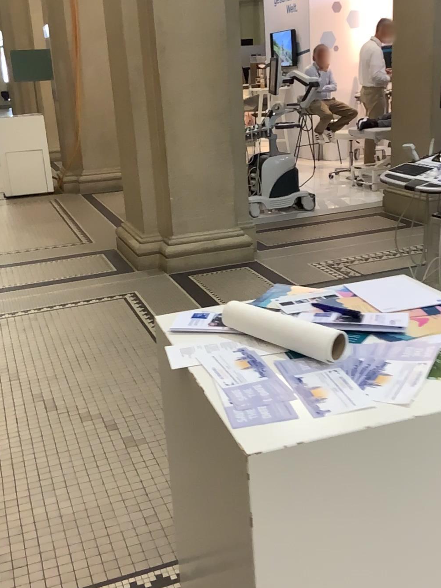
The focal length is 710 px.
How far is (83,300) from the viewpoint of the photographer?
189 inches

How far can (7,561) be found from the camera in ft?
7.57

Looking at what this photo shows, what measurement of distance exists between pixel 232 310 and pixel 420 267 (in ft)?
8.83

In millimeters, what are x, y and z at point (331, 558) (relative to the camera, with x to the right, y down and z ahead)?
(160, 381, 1027)

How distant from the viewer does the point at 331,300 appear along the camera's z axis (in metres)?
1.44

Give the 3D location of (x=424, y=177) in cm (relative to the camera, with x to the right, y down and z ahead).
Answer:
(93, -53, 321)

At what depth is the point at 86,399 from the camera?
11.1 feet

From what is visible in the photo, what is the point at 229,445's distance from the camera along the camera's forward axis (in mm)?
984

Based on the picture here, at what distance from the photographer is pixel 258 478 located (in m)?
0.95

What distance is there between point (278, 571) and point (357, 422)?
9.3 inches

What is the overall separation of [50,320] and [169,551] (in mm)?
2461

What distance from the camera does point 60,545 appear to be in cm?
237

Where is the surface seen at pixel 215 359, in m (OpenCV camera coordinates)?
(-0.01, 0.12, 1.25)

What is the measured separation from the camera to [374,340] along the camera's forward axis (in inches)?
49.8

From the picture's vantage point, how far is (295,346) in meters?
1.22
